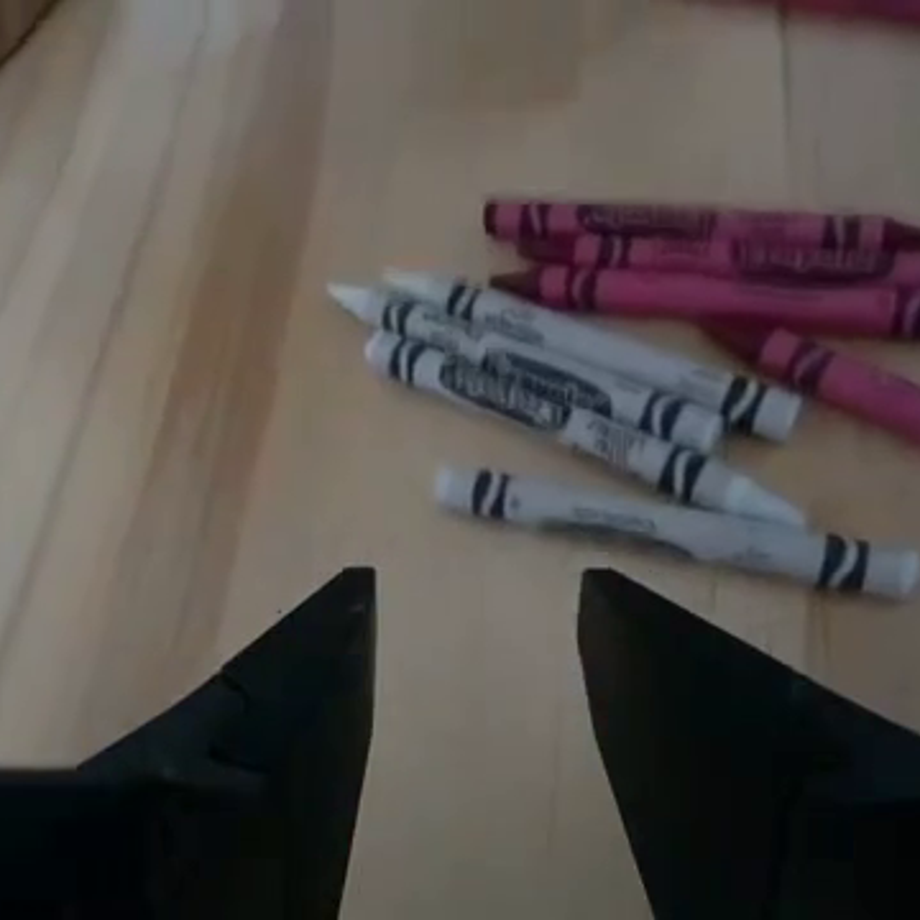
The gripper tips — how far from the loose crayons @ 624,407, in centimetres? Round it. Roughly 6 centimetres.
